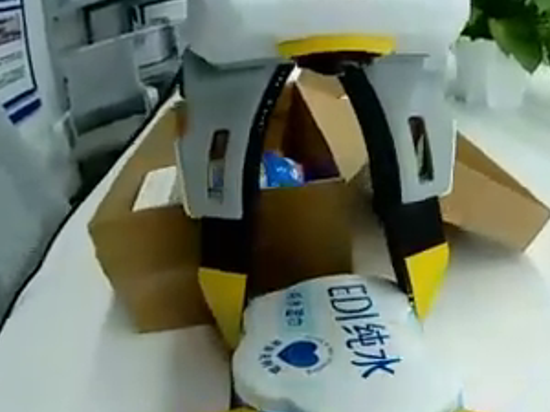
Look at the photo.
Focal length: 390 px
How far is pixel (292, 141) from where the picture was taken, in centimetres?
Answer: 45.9 cm.
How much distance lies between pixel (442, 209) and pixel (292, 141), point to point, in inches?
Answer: 10.6 in.
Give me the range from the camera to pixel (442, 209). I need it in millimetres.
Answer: 214 mm.
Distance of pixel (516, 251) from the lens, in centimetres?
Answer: 26.2 cm.
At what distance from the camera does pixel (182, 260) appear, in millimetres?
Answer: 224 mm.
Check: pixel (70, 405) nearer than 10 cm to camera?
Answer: Nope.
